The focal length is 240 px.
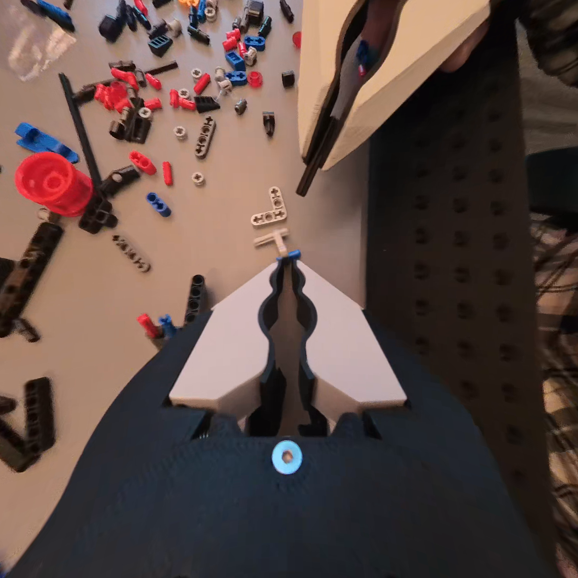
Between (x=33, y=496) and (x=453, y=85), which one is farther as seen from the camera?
(x=453, y=85)

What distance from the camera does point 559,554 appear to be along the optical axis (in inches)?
8.02

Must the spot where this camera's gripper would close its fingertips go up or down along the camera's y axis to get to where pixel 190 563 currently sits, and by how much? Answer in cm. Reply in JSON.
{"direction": "down", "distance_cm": 5.8}

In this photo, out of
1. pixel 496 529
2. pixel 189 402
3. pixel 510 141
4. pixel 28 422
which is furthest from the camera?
pixel 510 141

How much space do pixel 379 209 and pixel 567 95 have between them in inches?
64.89

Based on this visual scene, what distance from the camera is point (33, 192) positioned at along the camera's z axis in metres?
0.141

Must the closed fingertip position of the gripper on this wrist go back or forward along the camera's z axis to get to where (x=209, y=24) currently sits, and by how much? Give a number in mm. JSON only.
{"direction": "forward", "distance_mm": 28}

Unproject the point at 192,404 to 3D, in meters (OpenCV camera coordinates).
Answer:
(-0.025, 0.030, 0.063)

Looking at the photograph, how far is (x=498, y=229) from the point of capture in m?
0.146

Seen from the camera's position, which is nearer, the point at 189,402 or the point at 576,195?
the point at 189,402

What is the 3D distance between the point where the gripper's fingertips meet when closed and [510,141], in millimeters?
163

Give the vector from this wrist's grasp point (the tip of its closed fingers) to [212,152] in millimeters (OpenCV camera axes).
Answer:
(-52, -78, 14)

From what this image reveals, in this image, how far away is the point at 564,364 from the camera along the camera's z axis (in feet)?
0.521

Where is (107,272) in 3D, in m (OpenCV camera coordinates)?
(-0.113, -0.010, 0.151)

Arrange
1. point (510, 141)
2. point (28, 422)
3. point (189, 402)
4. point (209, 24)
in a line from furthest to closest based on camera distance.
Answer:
point (209, 24) → point (510, 141) → point (28, 422) → point (189, 402)

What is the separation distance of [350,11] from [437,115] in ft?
0.361

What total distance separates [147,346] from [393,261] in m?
0.155

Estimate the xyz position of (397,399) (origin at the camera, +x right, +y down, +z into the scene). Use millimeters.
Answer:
(28, 29, 64)

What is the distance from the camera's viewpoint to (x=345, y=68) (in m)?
0.179

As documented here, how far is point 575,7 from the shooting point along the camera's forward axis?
0.490 feet

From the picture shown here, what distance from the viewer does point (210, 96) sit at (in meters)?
0.171

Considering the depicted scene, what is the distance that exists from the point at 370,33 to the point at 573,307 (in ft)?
0.737

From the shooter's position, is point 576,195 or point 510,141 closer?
point 510,141

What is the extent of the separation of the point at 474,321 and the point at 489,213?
0.220 ft

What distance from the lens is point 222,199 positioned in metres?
0.162

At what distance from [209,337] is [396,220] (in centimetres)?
12.4

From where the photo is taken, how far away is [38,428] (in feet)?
0.427
